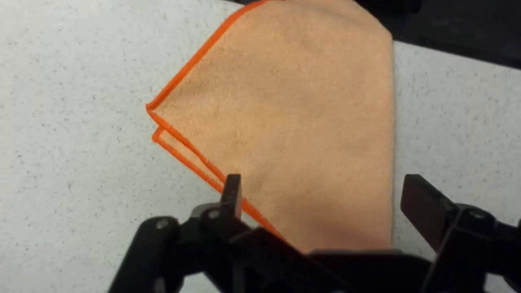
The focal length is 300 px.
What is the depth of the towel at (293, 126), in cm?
24.1
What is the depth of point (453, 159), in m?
0.238
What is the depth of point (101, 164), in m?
0.256
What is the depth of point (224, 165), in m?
0.244
